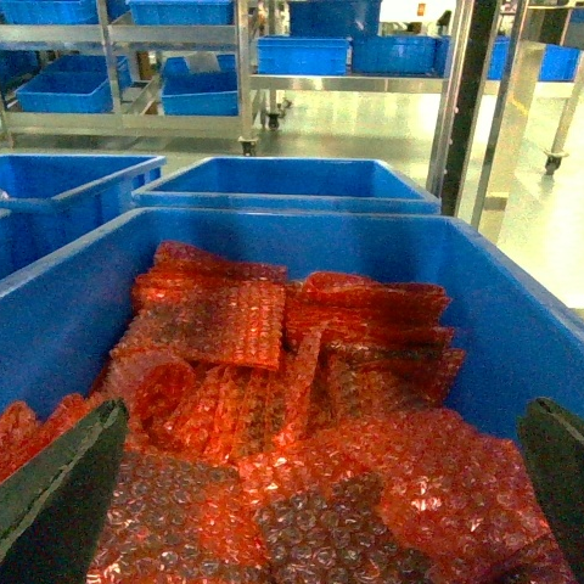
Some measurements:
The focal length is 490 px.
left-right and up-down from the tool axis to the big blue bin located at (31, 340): 174 millimeters left, 114 millimeters down
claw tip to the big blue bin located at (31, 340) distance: 280 millimeters
